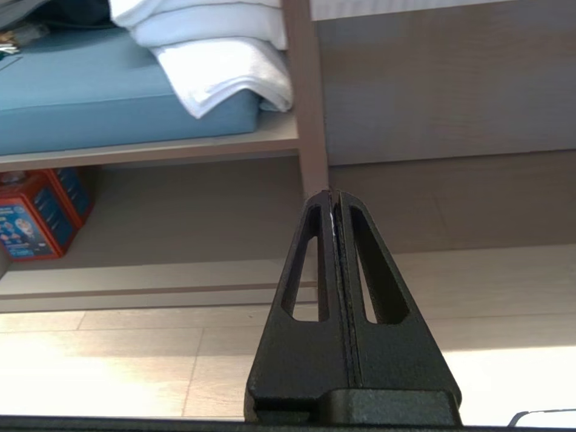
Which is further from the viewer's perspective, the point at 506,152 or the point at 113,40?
the point at 506,152

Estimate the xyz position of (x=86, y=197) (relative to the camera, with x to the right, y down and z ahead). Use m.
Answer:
(-0.562, -0.051, 1.117)

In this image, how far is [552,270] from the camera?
0.869m

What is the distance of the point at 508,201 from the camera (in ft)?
3.408

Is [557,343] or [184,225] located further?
[184,225]

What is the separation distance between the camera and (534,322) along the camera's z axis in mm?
784

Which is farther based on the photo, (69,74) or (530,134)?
(530,134)

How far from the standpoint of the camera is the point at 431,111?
44.15 inches

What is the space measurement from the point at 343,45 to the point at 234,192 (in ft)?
1.589

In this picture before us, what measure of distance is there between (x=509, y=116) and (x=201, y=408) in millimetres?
1097

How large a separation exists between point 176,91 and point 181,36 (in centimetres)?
11.8

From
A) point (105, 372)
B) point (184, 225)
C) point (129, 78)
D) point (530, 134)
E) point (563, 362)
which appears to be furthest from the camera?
point (530, 134)

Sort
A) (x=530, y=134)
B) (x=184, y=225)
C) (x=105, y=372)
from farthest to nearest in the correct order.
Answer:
(x=530, y=134), (x=184, y=225), (x=105, y=372)

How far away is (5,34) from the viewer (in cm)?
82.5

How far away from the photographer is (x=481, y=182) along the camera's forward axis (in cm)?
110.8

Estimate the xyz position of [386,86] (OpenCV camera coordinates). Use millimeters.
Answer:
(274, -360, 1089)

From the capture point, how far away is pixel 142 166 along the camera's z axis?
48.89 inches

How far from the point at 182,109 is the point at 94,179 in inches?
28.58

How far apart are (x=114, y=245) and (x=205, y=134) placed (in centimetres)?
51.6

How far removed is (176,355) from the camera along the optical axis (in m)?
0.841

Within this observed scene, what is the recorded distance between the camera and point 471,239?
38.12 inches

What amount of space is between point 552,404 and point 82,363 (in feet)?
3.035

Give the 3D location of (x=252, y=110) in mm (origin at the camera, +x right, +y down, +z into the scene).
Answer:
(-54, -168, 632)
